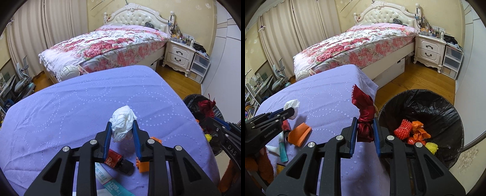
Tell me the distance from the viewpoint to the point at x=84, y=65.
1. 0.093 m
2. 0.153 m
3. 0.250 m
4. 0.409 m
4
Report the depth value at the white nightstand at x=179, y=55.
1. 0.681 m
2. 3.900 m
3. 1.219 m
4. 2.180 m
3
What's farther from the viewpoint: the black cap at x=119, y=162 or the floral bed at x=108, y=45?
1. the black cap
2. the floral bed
2
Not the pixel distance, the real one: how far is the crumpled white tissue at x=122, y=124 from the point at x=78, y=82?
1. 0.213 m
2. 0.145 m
1
